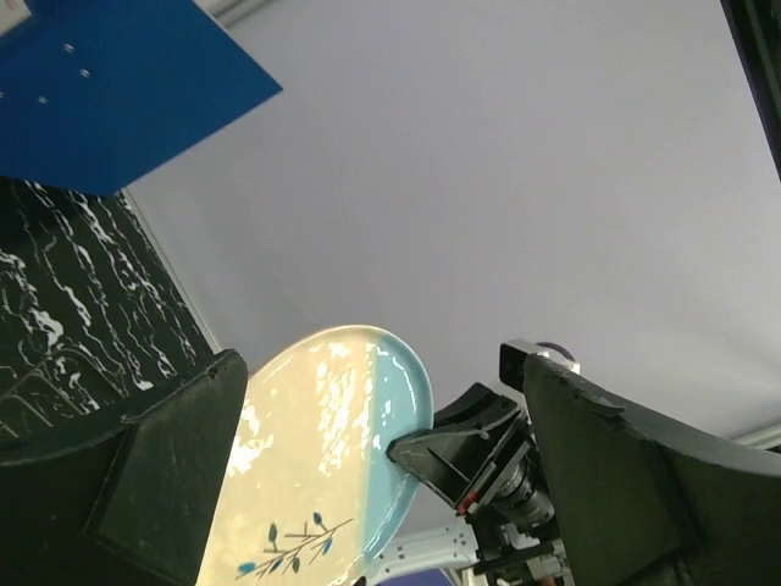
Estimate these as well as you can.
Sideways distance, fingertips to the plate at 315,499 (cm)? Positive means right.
-4.9

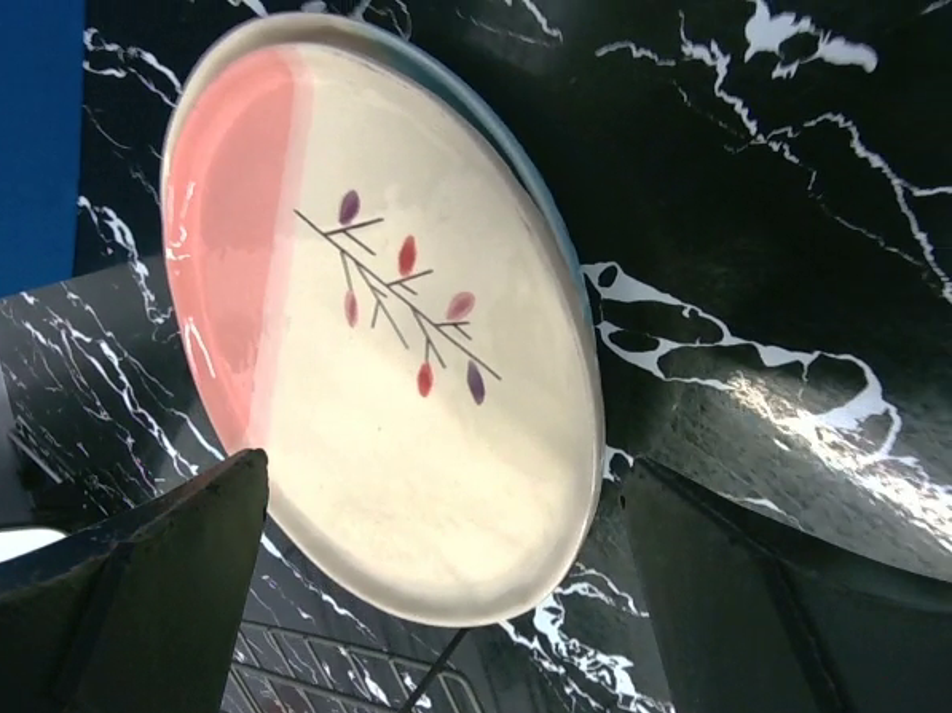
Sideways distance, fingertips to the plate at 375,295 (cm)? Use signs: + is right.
-2.1

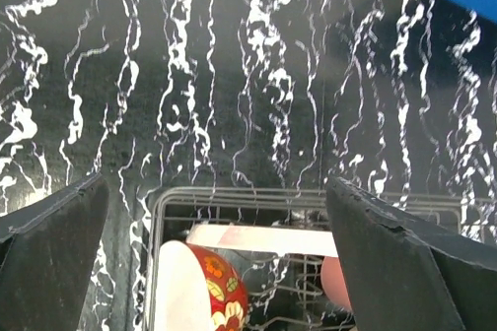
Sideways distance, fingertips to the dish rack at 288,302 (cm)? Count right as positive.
+7.9

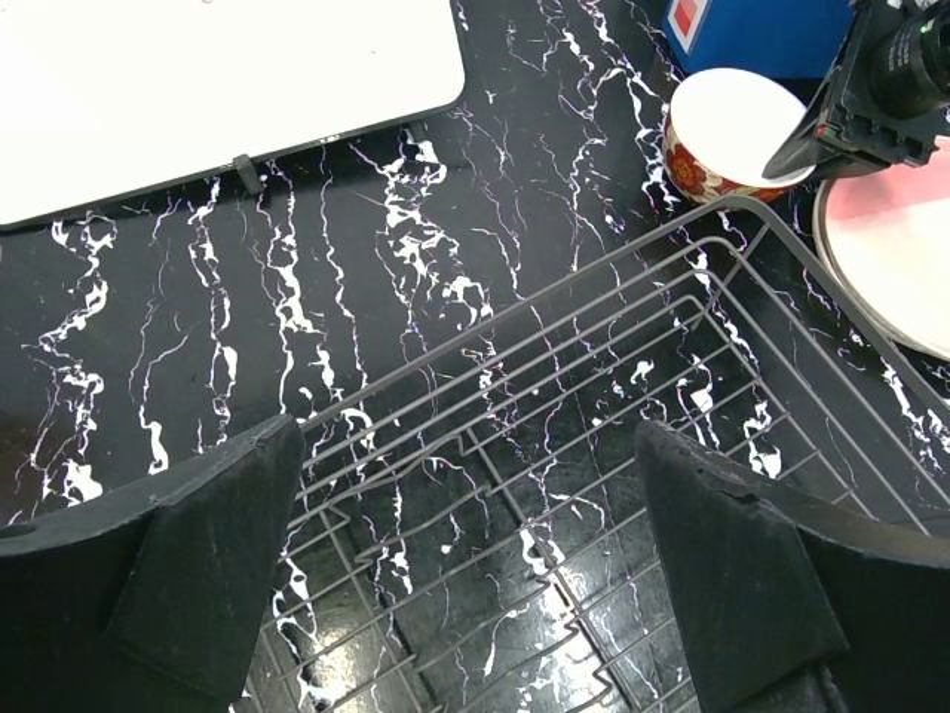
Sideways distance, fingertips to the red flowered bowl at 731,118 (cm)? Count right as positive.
+19.3

